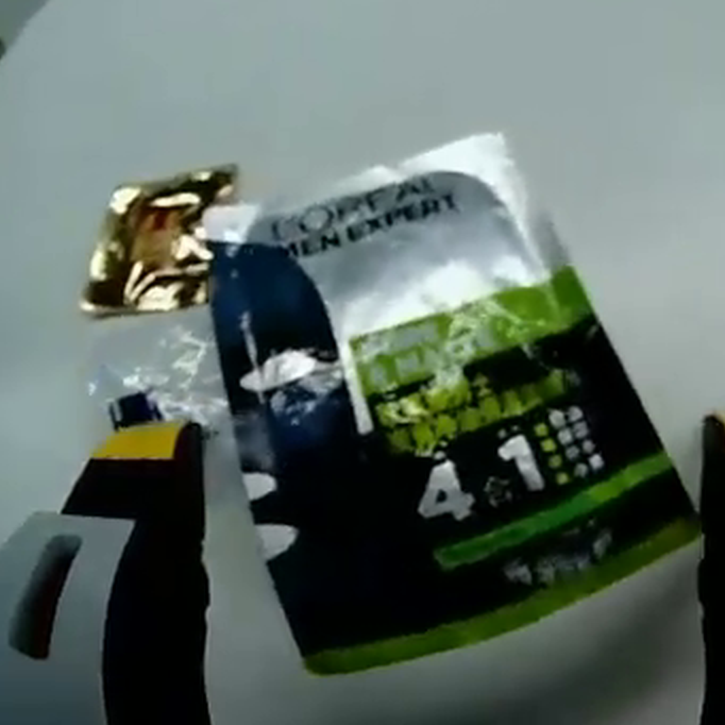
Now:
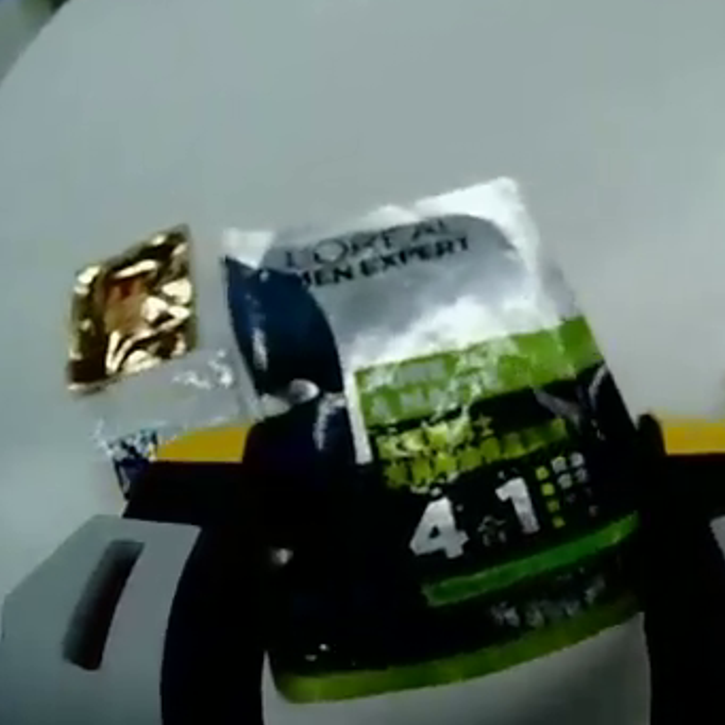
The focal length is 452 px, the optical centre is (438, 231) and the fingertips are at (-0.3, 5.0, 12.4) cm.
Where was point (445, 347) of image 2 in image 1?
[437, 309]
